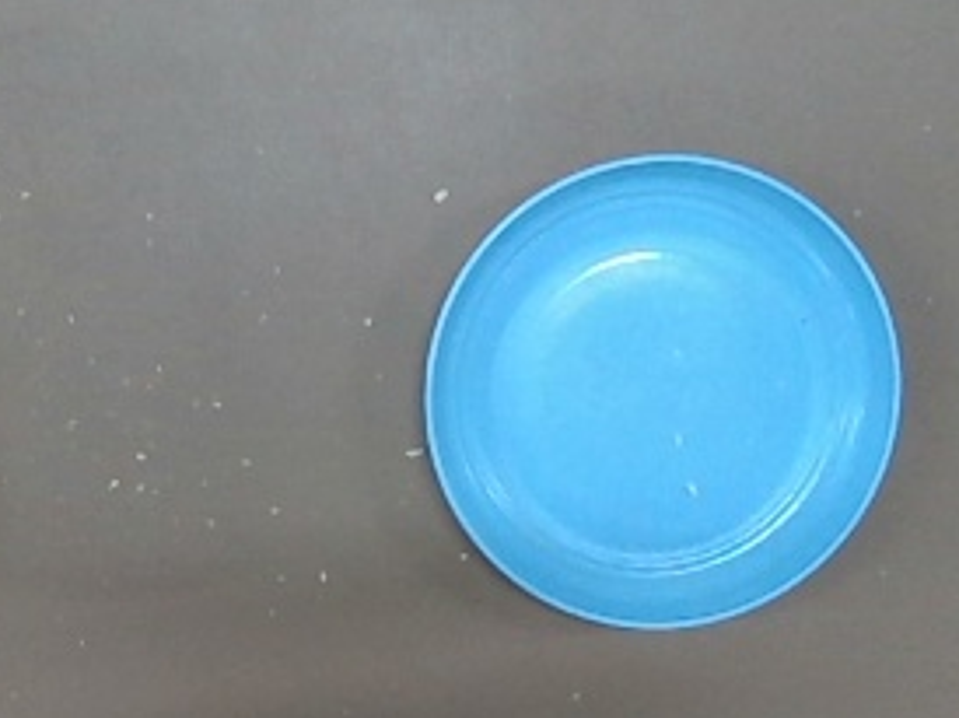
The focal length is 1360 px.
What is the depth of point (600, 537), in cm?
59.0
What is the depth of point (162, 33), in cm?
57.1
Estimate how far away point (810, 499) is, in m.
0.581
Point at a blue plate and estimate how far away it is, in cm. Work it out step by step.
Position in the image: (666, 362)
Edge pixels: (663, 155), (663, 625)
Size in pixels = 625 - 155 = 470 px
True size ≈ 19.8 cm
Distance = focal length · true size / size in pixels = 1360 · 19.8 / 470 = 57.3 cm
